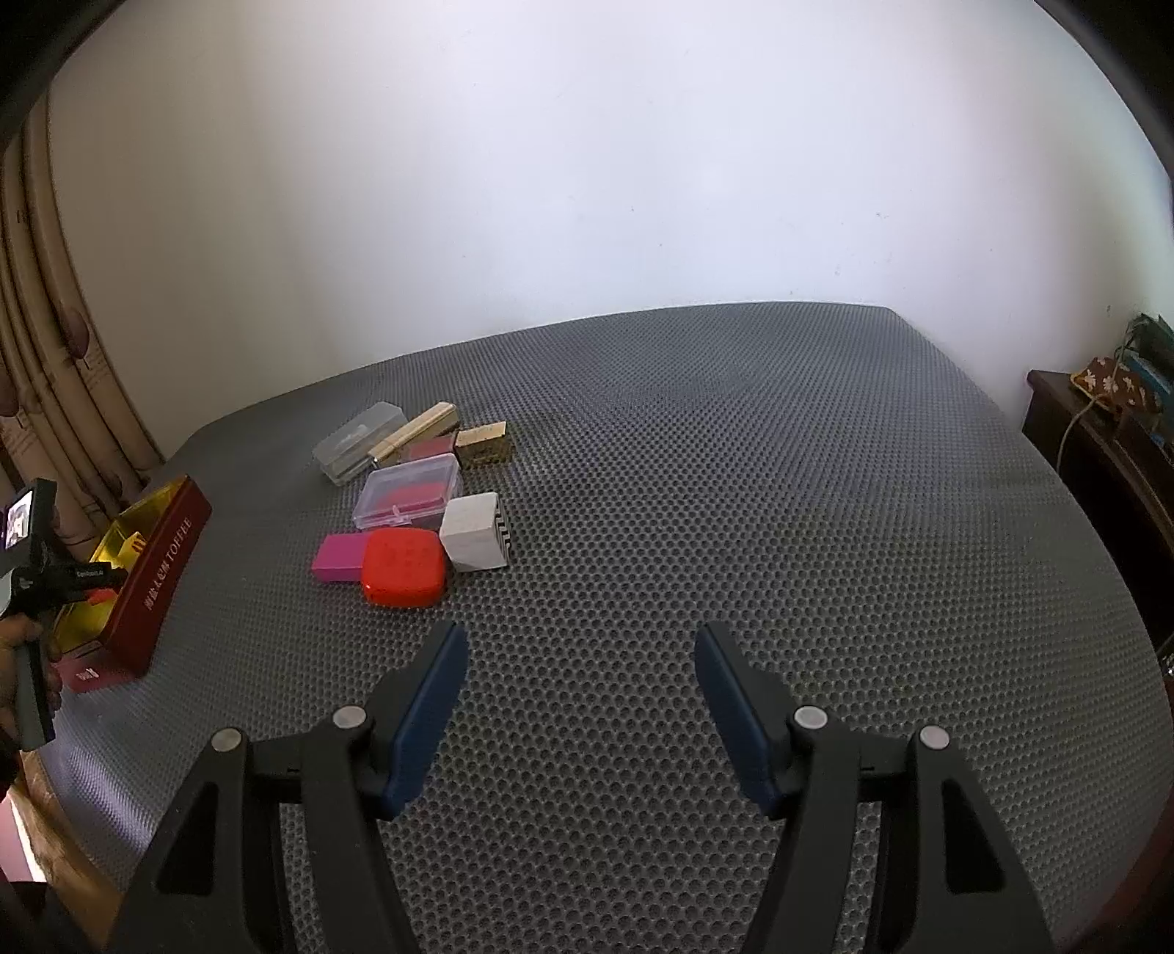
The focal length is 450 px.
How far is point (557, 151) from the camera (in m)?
0.39
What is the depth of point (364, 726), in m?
0.07
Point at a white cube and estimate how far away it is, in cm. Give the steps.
Position in the image: (476, 530)
Edges: (467, 495), (480, 571)
Apparent span = sqrt((480 - 467)^2 + (571 - 495)^2) = 77 px
Real span ≈ 4.3 cm
Distance = focal length * real span / apparent span = 450 * 4.3 / 77 = 25.1 cm
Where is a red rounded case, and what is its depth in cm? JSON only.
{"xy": [403, 566], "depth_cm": 23.3}
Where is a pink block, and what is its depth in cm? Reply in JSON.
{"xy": [341, 557], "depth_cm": 25.8}
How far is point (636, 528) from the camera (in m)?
0.26
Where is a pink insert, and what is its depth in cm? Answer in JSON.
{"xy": [407, 491], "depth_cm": 28.8}
